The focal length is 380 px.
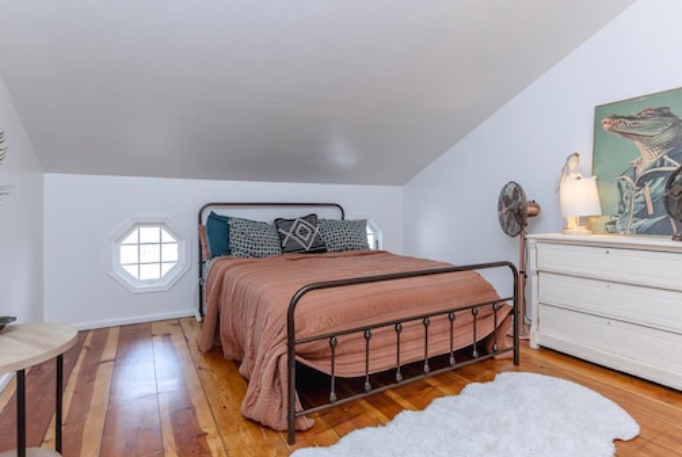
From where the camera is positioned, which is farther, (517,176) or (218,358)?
(517,176)

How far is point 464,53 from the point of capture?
2.93 m

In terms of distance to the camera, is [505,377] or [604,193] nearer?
[505,377]

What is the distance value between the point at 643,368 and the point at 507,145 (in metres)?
2.13

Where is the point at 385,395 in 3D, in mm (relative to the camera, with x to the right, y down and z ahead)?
(251, 948, 2206)

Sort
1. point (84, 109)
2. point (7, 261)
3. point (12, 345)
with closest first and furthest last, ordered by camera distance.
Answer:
point (12, 345)
point (7, 261)
point (84, 109)

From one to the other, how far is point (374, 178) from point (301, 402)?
3.13m

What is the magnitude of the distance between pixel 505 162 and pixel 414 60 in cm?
150

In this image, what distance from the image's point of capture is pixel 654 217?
2.72 m

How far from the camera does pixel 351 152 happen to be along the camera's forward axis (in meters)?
3.96

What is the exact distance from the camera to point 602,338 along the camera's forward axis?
2590 mm

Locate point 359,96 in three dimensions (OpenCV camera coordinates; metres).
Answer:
(0.15, -1.07, 3.13)

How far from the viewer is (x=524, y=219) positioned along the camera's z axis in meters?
3.33

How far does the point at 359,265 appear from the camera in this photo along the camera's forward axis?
3.05 meters

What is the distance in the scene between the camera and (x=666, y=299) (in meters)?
2.29

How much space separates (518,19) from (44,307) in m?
4.37

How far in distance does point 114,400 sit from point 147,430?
1.38 ft

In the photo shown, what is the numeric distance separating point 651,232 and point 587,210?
1.33ft

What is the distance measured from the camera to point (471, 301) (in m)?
2.51

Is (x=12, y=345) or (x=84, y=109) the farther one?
(x=84, y=109)

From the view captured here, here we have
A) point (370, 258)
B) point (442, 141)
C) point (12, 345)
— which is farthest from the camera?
point (442, 141)

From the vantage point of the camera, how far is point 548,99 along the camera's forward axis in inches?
133

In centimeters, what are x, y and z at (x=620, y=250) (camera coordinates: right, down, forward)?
(177, 14, 251)
